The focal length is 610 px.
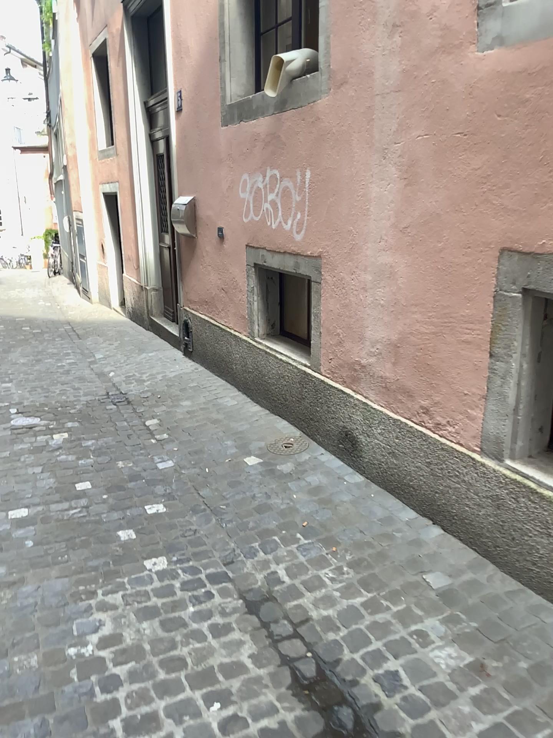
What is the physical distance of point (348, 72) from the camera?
113 inches

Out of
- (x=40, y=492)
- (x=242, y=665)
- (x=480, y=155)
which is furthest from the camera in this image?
(x=40, y=492)

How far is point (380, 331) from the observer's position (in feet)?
9.53

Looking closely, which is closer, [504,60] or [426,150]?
[504,60]

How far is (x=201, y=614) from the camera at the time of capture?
2205 millimetres

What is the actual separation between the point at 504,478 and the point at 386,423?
2.53ft

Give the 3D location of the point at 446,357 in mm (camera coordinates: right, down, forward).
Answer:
(703, -14, 2514)

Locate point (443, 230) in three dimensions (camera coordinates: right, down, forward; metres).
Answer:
(0.67, -0.52, 2.42)

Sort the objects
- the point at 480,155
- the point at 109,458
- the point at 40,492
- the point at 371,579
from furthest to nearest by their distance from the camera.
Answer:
the point at 109,458 > the point at 40,492 > the point at 371,579 > the point at 480,155

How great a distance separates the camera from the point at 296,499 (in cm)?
300

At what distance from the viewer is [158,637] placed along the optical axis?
81.9 inches

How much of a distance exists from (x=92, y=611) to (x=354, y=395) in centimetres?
163

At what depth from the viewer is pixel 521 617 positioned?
2.07 metres

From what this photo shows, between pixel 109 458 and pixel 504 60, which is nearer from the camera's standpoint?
pixel 504 60

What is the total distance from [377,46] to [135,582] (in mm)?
2449

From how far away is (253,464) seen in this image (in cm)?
341

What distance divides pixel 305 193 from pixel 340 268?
0.54 m

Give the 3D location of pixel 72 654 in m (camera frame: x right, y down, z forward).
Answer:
(-0.66, 0.95, 1.99)

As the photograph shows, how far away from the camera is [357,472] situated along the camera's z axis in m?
3.19

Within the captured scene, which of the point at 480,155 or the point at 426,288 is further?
the point at 426,288

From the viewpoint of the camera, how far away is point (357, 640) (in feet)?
6.73

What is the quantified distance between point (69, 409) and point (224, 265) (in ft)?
5.13

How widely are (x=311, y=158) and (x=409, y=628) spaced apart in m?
2.37
